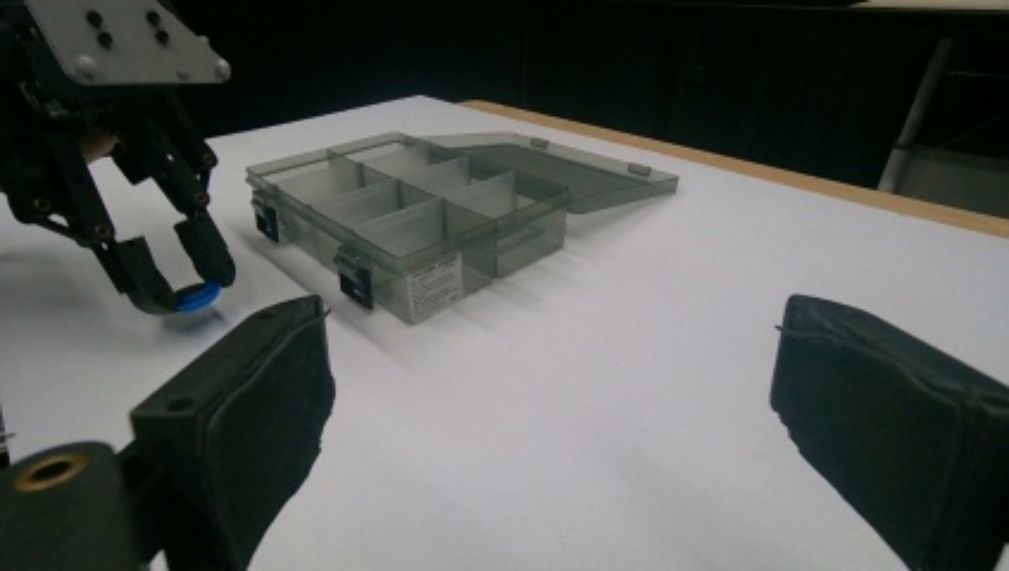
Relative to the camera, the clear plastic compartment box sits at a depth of 0.302 m.
